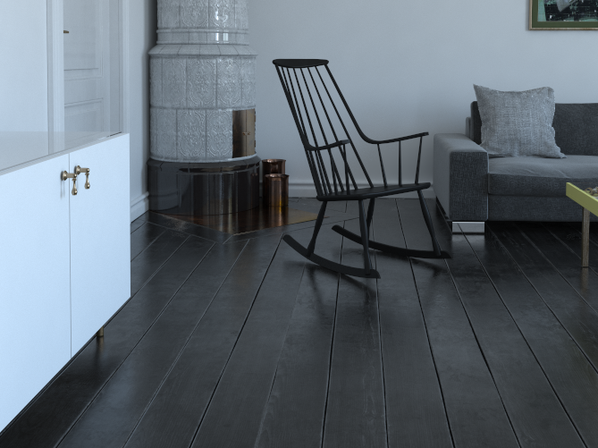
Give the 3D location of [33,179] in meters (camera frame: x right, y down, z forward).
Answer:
(-0.69, -0.12, 2.11)

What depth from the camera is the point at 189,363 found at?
108 inches

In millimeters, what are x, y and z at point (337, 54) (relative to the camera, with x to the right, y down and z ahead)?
(270, -1199, 5517)

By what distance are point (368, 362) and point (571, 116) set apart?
10.1 feet

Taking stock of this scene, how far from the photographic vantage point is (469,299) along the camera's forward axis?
3.37 metres

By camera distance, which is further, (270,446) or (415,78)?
(415,78)

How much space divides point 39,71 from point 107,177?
105cm

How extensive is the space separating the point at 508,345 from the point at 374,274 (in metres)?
0.86

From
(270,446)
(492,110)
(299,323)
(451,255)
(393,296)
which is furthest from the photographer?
(492,110)

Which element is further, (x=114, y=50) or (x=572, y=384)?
(x=114, y=50)

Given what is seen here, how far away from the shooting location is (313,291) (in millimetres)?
3515

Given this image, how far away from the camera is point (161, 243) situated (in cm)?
439

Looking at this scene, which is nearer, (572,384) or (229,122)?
(572,384)

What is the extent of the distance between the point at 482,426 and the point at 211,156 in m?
3.17

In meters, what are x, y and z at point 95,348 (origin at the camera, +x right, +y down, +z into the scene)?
(-0.70, 0.42, 2.89)

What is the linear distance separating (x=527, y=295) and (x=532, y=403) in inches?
42.4

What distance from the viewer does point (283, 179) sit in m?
5.37

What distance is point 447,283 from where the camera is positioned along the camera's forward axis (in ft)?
11.8

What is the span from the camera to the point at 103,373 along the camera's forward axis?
8.78 feet

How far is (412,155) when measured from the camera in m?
5.63

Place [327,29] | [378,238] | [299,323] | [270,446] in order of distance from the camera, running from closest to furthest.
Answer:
1. [270,446]
2. [299,323]
3. [378,238]
4. [327,29]

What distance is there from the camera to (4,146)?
668 cm

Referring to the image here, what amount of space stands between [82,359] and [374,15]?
3.49 m
